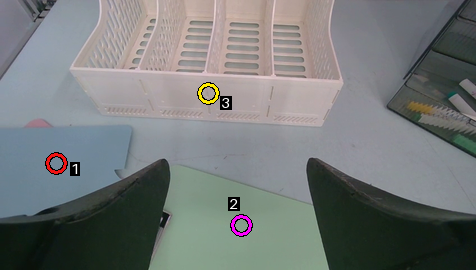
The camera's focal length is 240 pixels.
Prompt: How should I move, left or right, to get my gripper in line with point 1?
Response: left

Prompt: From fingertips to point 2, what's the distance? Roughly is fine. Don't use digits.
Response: six inches

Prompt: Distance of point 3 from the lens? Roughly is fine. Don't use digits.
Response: twelve inches

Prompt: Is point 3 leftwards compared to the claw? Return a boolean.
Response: true

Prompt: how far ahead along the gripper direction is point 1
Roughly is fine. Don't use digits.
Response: four inches

